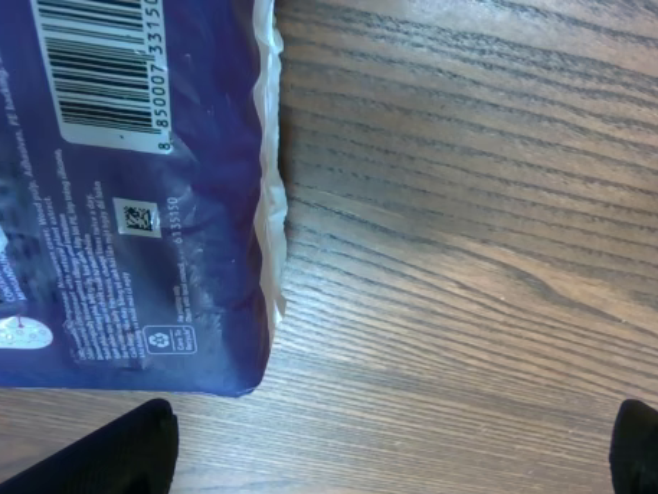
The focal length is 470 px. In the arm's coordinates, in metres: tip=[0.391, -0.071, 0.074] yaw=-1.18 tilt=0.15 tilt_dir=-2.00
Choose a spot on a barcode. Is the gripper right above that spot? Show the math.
Barcode: pixel (101, 35)
Where the gripper would land: (360, 230)
Error right in the image: about -0.044 m
Error up in the image: about 0.070 m
Image right, in the arm's axes = (cos(yaw), sin(yaw)) = (cos(-1.18), sin(-1.18)) = (0.381, -0.925)
Image up, in the arm's axes = (-sin(yaw), cos(yaw)) = (0.925, 0.381)
Move = error right * image right + error up * image up = -0.044 * (0.381, -0.925) + 0.070 * (0.925, 0.381) = (0.048, 0.067) m
Target = tip + move = (0.391, -0.071) + (0.048, 0.067) = (0.439, -0.004) m
Distance to move = sqrt(0.048^2 + 0.067^2) = 0.082 m
Lined up (within 0.02 m)? 0.082 >= 0.02, so no
